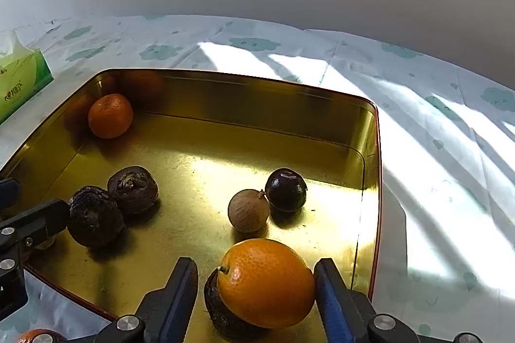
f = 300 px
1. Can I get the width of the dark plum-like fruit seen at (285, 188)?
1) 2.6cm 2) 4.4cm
1) 2.6cm
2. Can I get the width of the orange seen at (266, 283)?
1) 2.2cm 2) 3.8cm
2) 3.8cm
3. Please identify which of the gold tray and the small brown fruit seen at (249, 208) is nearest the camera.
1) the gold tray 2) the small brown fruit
2) the small brown fruit
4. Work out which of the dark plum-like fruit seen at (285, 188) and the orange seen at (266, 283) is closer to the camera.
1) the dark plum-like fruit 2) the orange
2) the orange
